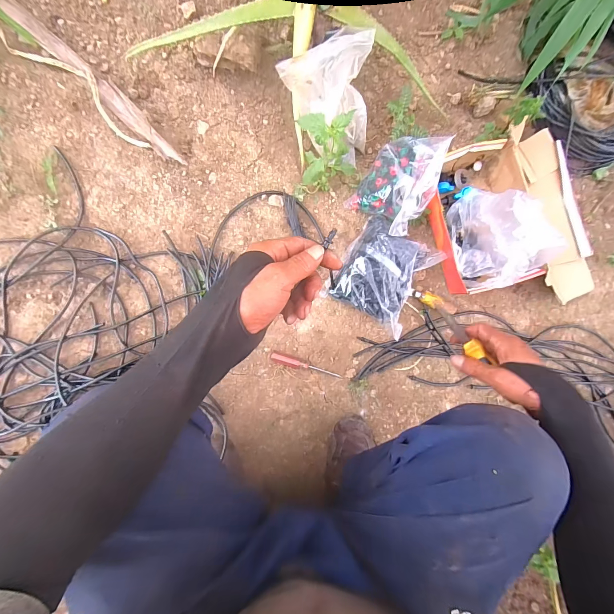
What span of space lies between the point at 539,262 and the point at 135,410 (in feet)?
2.255

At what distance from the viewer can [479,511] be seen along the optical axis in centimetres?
28.5

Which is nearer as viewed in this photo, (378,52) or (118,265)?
(118,265)

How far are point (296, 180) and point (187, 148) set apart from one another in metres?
0.230

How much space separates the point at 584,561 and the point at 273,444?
479mm

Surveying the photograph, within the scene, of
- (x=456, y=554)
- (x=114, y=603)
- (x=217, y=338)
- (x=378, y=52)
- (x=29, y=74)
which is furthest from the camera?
(x=378, y=52)

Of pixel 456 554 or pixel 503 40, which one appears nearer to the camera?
pixel 456 554

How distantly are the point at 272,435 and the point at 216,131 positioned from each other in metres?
0.646

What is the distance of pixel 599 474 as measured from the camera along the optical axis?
309 mm

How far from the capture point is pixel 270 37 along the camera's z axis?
0.663 m

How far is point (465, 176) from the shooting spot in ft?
2.257

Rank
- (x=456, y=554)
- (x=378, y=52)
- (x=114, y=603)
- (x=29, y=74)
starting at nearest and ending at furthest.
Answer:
(x=114, y=603)
(x=456, y=554)
(x=29, y=74)
(x=378, y=52)

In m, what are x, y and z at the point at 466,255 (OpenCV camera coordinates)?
(0.352, -0.114, 0.669)

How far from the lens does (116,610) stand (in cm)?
25.8

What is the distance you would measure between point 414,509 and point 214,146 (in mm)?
708

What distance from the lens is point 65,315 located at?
0.559 m

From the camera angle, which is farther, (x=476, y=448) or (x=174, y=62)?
(x=174, y=62)

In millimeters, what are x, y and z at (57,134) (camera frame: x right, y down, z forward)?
(-474, -328, 575)

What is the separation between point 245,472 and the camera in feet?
2.026

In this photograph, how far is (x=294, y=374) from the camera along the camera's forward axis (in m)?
0.646

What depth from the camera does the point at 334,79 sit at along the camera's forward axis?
565 millimetres

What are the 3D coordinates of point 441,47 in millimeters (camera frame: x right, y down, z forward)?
(322, -623, 727)

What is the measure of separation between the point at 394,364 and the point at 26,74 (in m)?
0.933
